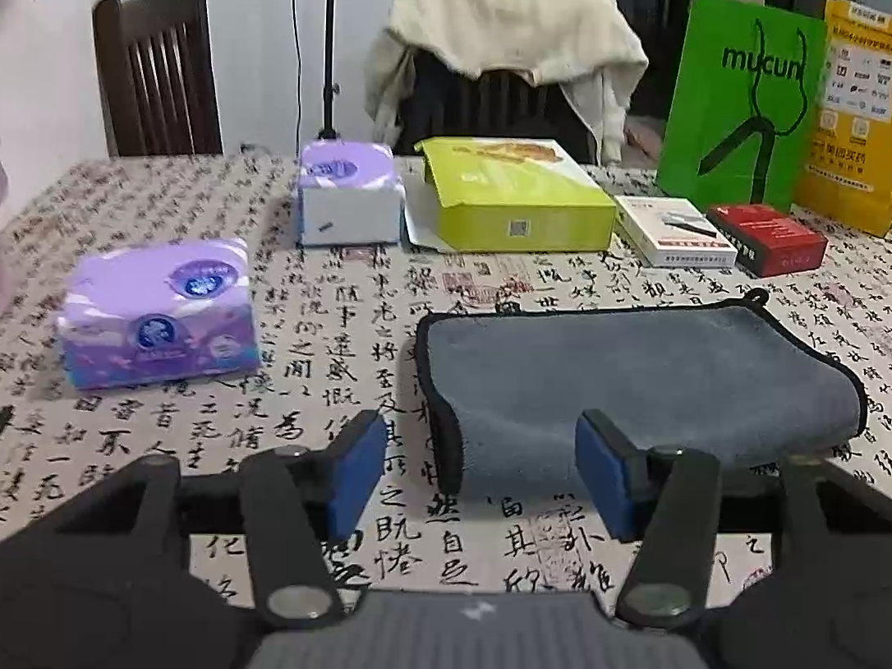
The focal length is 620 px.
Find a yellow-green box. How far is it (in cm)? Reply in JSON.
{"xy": [501, 194], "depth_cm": 58.3}
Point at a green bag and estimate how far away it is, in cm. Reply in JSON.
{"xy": [747, 94], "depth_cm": 67.4}
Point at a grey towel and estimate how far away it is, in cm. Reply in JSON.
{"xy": [715, 379], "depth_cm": 40.5}
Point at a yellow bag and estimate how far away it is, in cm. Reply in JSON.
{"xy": [880, 56], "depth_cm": 64.5}
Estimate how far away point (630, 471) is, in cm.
10.0
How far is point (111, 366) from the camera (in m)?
0.347
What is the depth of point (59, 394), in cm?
34.6
